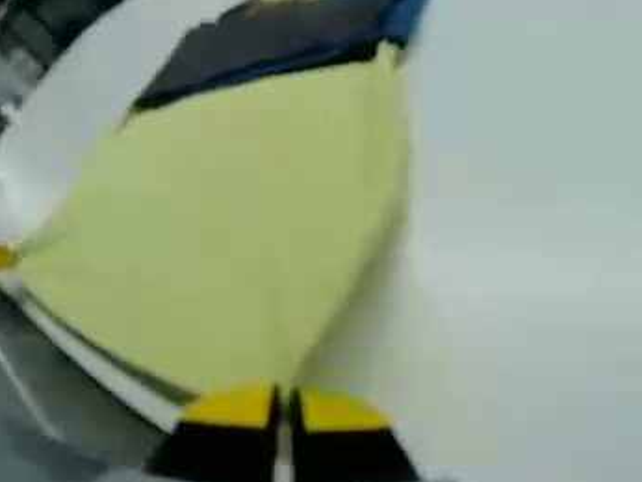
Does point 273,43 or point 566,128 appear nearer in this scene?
point 566,128

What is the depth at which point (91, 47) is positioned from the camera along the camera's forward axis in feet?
3.13

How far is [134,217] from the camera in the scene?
0.27 meters

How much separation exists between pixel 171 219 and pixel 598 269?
24.0 cm

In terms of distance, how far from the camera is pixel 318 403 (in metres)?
0.10

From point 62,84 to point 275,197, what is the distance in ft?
3.52

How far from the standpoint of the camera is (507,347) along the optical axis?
14.0cm

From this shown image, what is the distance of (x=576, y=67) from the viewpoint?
6.82 inches

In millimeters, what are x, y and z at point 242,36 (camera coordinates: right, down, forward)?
(-79, -213, 359)

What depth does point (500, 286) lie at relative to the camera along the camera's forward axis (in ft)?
0.50

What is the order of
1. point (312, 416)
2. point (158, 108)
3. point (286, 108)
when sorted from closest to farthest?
1. point (312, 416)
2. point (286, 108)
3. point (158, 108)

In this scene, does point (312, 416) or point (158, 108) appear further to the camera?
point (158, 108)

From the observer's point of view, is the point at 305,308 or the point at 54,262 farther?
the point at 54,262

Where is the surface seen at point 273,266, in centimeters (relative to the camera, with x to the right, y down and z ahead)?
(-2.2, 1.2, 18.2)

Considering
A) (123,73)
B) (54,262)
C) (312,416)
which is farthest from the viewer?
(123,73)

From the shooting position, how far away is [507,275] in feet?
0.50

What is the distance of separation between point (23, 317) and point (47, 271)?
0.10m

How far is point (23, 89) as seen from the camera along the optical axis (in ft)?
13.72

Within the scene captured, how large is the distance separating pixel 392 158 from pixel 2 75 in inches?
251.71

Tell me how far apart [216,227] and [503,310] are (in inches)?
6.13

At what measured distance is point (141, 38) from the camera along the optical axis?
2.106 ft

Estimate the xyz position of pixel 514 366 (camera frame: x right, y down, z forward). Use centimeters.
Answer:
(7.7, 5.1, 13.5)

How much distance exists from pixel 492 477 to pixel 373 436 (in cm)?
7.7
